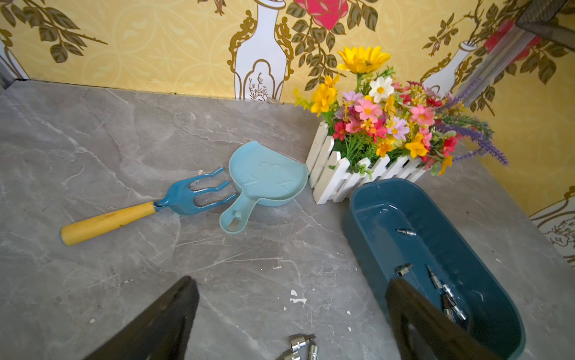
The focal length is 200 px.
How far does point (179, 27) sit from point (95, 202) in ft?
1.145

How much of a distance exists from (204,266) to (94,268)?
13.2 centimetres

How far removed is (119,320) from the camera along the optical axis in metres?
0.230

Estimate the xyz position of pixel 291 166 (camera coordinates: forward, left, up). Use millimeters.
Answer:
(417, -5, 17)

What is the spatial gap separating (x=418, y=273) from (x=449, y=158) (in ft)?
0.608

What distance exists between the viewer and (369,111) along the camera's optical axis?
252 millimetres

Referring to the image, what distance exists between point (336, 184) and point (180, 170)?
278 mm

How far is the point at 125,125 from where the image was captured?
1.298 feet

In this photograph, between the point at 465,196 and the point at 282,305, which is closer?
the point at 282,305

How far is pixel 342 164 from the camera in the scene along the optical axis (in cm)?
28.9

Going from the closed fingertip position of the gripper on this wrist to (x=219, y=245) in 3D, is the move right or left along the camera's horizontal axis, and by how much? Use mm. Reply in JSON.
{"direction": "left", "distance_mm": 104}

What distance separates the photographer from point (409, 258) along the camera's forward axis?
34.7cm

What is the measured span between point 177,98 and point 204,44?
131 millimetres

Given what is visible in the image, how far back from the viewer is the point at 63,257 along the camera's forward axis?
0.832 feet

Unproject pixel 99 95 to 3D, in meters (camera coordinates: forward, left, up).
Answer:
(0.429, 0.406, 0.158)

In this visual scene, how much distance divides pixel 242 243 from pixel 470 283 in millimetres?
355

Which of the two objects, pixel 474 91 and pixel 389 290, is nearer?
pixel 389 290

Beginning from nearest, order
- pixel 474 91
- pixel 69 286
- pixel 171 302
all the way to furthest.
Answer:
pixel 171 302 → pixel 69 286 → pixel 474 91

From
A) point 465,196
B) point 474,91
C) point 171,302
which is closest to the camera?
point 171,302

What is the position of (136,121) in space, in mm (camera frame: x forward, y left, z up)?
(408, 312, 102)

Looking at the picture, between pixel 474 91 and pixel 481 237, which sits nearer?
pixel 481 237

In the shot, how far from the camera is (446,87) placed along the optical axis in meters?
0.651

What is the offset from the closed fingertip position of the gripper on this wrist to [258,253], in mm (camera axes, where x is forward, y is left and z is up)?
(210, 46, -61)

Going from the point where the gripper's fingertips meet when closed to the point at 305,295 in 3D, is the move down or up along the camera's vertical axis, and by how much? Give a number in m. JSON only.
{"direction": "down", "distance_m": 0.109}

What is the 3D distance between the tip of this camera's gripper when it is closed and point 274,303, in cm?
20.9

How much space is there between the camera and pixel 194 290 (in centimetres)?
9.6

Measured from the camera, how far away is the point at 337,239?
1.130 feet
